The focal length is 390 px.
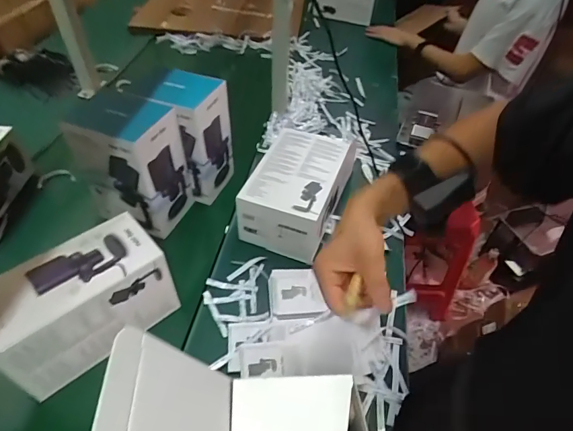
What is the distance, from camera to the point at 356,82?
1129 millimetres

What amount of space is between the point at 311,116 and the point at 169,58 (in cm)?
58.4

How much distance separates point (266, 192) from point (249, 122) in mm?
876

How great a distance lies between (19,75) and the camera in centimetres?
106.1

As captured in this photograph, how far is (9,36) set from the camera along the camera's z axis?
118.2 centimetres

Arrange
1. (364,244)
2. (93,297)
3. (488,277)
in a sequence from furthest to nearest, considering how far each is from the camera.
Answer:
(488,277) > (93,297) > (364,244)

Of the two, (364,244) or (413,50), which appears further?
(413,50)

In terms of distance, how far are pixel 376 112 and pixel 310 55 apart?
0.982 feet

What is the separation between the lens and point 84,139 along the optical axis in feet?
2.019

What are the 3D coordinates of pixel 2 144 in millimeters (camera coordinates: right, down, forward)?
(-544, -136, 742)

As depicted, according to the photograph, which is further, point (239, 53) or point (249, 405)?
point (239, 53)

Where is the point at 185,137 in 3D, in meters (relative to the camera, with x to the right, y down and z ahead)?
(-0.183, -0.141, 0.703)

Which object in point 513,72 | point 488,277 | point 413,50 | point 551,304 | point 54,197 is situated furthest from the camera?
point 488,277

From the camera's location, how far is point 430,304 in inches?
59.39

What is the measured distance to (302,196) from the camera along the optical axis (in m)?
0.687

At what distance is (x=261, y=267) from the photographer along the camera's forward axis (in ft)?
2.309

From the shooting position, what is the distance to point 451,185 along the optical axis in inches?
16.13

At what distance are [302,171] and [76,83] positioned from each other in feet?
2.431

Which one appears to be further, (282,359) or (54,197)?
(54,197)

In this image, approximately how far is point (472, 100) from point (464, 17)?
332 millimetres

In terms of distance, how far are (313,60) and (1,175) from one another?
894mm

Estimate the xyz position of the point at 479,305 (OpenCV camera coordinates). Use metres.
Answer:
(0.770, 0.357, 1.543)

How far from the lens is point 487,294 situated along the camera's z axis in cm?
155.8
